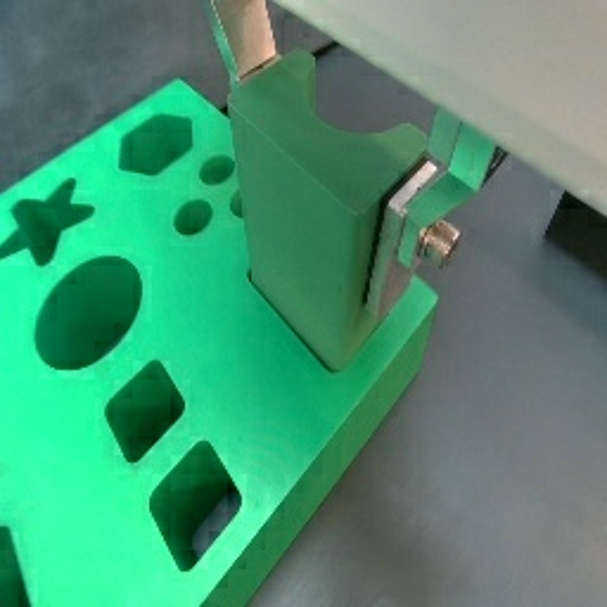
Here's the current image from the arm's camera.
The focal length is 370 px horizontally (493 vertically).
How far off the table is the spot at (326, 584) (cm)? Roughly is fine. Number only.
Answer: 0
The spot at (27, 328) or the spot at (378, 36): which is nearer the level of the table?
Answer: spot at (27, 328)
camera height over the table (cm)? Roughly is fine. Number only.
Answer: 18
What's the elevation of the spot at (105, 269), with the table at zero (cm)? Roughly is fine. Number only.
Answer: 4
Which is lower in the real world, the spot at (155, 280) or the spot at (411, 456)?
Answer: spot at (411, 456)
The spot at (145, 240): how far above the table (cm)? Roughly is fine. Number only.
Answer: 5
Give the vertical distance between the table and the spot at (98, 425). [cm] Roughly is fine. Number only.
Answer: 5
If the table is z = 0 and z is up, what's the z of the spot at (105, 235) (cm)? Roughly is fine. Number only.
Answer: 5
